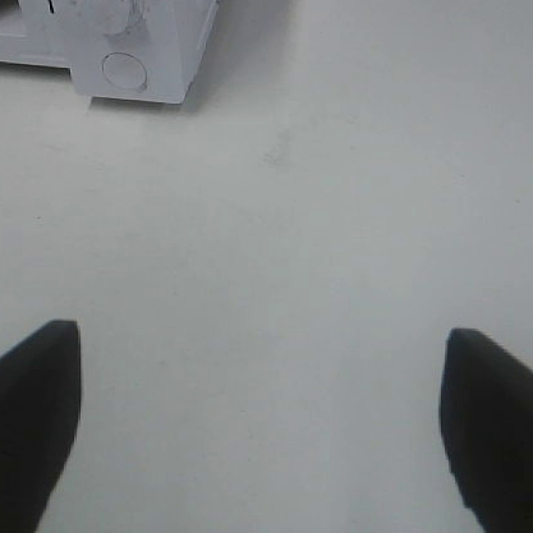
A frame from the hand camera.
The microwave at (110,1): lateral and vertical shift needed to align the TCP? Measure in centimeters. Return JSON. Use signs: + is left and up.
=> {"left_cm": 10.3, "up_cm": 4.4}
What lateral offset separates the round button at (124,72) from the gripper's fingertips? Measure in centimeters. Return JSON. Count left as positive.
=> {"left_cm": 10.7}
